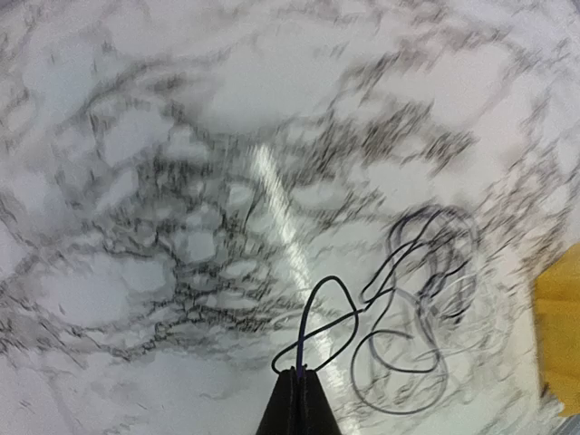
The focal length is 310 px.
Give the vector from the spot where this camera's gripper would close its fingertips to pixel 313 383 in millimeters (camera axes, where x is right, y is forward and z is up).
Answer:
(4, -13, 7)

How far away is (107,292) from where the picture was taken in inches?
6.73

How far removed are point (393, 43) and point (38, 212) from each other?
0.303 metres

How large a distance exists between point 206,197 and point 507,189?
0.796 ft

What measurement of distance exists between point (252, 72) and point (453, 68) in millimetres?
174

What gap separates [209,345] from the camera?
0.586ft

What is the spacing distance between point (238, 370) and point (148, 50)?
235 mm

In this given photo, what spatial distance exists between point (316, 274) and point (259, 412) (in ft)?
0.341

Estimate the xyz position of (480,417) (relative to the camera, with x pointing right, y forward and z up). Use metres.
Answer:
(0.167, 0.204, -0.175)

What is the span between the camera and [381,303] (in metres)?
0.196

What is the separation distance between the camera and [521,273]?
0.218m

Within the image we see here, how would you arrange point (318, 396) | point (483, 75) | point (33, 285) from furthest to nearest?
point (483, 75), point (33, 285), point (318, 396)

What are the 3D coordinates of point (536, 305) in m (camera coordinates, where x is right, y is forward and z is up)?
(0.226, 0.219, -0.077)

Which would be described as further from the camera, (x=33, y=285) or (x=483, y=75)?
(x=483, y=75)

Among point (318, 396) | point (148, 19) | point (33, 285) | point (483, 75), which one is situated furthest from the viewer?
point (483, 75)

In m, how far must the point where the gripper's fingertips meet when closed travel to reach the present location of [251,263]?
0.102

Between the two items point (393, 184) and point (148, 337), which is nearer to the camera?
point (148, 337)

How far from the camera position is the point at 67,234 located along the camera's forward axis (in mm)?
169

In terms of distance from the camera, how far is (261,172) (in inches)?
7.52

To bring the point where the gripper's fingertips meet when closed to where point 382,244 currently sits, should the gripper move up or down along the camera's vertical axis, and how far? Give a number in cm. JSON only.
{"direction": "up", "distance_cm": 3.9}

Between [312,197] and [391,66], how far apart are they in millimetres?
126

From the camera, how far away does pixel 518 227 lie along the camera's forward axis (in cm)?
22.0

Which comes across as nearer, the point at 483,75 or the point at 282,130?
the point at 282,130

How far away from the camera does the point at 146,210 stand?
0.586 feet

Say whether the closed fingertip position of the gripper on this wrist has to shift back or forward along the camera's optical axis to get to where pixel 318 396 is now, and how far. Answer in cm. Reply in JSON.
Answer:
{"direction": "back", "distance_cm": 1.9}

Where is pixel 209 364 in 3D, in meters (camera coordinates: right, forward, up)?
(-0.055, 0.178, -0.091)

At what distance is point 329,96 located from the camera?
202mm
